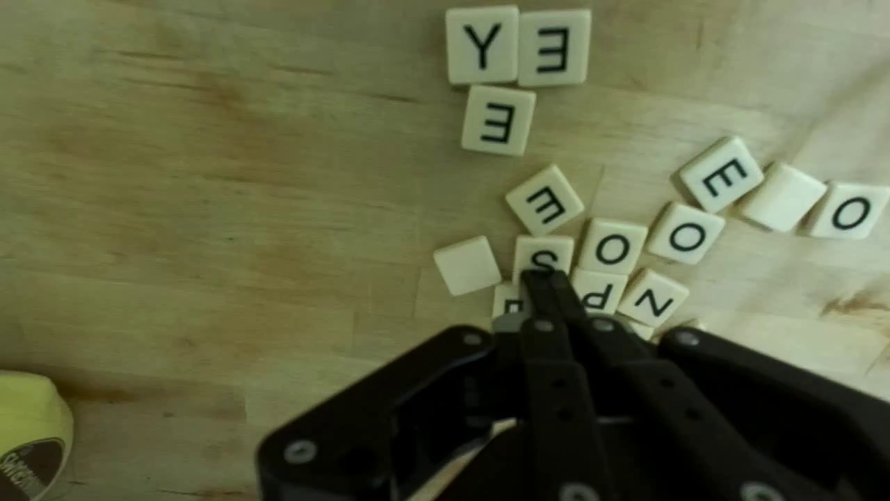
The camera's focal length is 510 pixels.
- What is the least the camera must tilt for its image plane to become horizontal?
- 32°.
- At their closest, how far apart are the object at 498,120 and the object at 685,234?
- 5.1 centimeters.
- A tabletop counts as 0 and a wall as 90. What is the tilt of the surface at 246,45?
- 0°.
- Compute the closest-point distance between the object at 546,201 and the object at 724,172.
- 3.0 centimeters.
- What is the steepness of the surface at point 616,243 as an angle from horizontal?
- 1°.
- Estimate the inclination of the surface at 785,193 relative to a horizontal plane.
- 1°.
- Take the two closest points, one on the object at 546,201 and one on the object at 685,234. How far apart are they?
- 2.5 centimeters.
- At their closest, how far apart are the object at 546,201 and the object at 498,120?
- 1.0 centimeters.
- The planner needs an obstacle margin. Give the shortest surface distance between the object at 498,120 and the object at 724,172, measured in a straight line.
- 4.8 centimeters.
